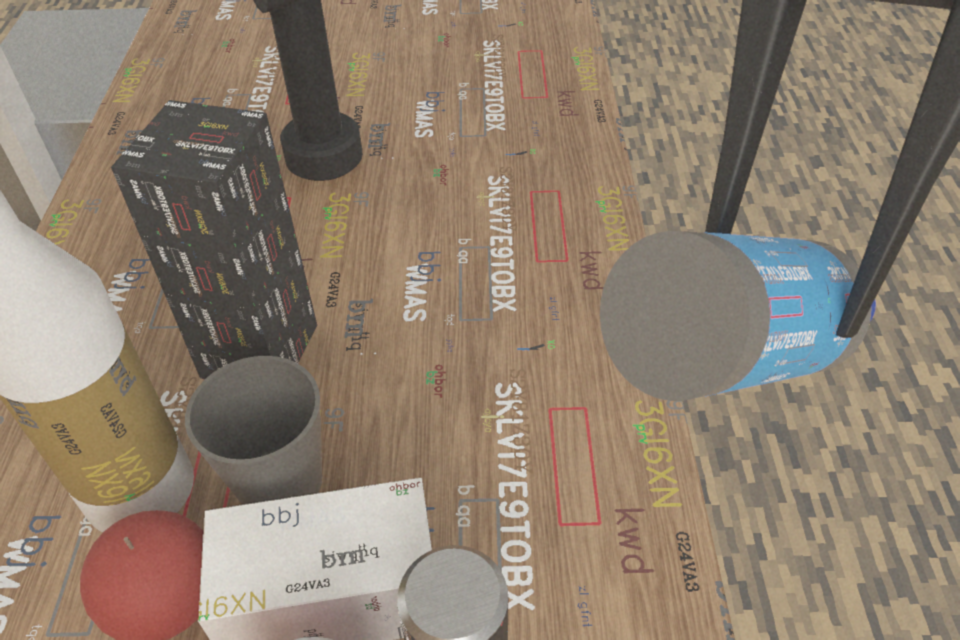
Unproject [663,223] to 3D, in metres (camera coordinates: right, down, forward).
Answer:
(0.403, -0.212, 1.856)

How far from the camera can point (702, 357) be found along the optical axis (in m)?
0.286

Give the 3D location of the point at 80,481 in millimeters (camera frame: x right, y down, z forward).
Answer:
(-246, 99, 521)

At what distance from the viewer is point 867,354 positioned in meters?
1.594

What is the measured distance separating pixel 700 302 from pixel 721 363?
22mm

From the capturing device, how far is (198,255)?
55.2 centimetres

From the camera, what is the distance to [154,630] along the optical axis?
485 millimetres

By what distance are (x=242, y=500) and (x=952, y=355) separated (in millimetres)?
1467

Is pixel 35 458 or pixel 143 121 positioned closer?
pixel 35 458

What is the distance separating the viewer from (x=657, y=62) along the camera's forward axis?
2301 millimetres

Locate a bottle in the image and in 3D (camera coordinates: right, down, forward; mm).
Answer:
[725, 312], at (81, -2, 279)

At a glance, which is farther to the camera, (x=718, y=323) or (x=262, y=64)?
(x=262, y=64)

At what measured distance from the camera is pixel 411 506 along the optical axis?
505 mm

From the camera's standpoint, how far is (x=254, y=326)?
0.594m

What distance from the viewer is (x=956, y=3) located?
0.291 meters

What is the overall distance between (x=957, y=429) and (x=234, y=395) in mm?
1357

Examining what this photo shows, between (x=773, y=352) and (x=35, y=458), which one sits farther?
(x=35, y=458)

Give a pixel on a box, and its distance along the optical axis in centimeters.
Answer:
(219, 233), 53.1 centimeters

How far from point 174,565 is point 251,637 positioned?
0.199 ft
